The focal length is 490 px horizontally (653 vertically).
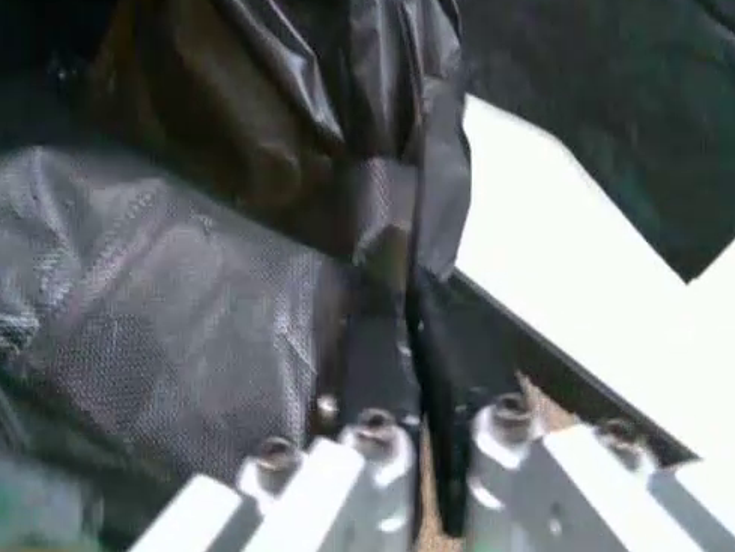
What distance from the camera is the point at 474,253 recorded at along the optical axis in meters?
0.522

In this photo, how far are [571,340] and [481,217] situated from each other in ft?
0.462

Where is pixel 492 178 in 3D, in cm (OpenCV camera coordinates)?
(11.8, -7.0, 47.2)

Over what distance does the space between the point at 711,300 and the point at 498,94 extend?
231 millimetres

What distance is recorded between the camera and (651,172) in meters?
0.387

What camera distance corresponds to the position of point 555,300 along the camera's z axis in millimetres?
505

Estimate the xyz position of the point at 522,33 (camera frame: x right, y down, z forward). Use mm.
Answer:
(119, -141, 384)

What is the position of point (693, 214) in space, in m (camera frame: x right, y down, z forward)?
(0.248, -0.035, 0.377)

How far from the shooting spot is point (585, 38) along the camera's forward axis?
14.62 inches

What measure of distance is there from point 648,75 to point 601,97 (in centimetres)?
3.3

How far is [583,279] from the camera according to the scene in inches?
18.88

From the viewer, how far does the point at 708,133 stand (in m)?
0.352

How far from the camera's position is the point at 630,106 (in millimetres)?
377

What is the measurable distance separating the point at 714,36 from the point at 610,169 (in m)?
0.098

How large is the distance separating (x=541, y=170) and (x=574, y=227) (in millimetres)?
53

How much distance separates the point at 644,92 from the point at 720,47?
0.161ft

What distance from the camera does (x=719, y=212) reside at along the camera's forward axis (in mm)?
366

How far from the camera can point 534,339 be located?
541mm
